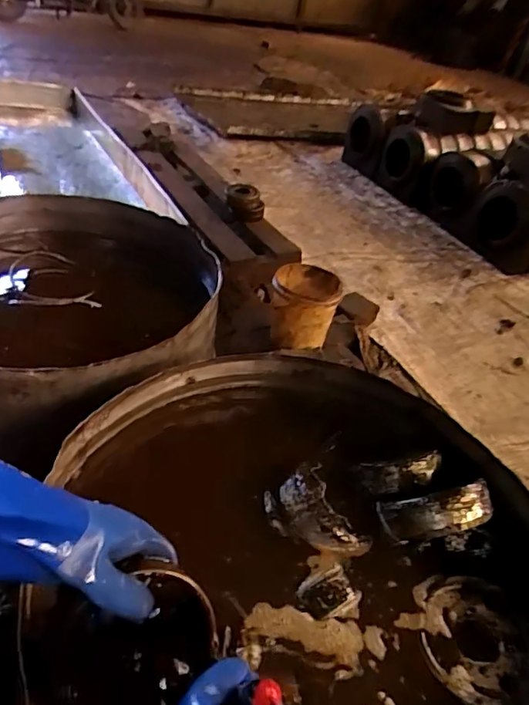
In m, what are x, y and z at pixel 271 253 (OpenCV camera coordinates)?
(0.018, -0.249, 1.284)

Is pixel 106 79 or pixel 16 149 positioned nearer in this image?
pixel 16 149

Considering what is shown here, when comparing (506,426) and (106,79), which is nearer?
(506,426)

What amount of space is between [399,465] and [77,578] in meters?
0.367

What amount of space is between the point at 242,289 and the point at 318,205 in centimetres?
55.3

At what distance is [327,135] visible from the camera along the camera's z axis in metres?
1.840

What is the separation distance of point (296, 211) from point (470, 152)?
0.564m

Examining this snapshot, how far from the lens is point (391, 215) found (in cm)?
164.2

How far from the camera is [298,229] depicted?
1.497 metres

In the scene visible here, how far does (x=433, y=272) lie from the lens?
4.831 feet

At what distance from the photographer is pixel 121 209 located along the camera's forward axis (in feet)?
3.084

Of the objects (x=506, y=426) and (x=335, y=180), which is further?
(x=335, y=180)

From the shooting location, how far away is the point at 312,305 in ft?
3.355

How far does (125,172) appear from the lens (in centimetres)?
135.9

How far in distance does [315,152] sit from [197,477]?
4.750 ft

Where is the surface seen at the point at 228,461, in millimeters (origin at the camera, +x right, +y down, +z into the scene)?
(-47, 143, 673)

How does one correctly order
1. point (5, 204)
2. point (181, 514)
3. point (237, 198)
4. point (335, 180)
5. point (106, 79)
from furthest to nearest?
point (106, 79) → point (335, 180) → point (237, 198) → point (5, 204) → point (181, 514)

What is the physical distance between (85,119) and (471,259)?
1.271m

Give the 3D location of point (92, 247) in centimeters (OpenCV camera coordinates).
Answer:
(-32.6, -20.0, 97.3)

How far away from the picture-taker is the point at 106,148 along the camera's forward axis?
156.0 cm

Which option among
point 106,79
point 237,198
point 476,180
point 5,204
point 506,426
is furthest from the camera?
point 106,79

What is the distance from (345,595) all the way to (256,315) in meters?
0.787

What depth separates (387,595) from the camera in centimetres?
51.4
